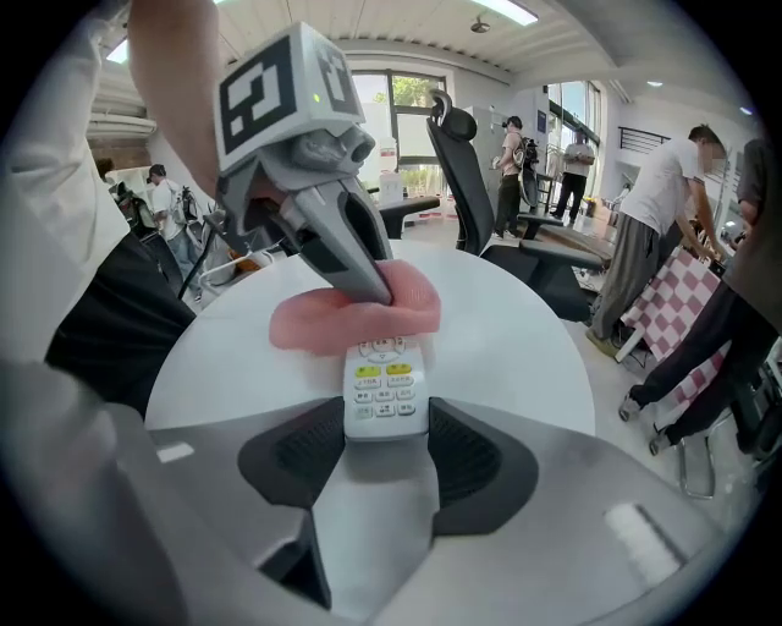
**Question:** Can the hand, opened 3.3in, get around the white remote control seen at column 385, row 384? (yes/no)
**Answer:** yes

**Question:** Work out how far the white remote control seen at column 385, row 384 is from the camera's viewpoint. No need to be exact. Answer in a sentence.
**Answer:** In this image, the depth of the white remote control seen at column 385, row 384 is roughly 4in.

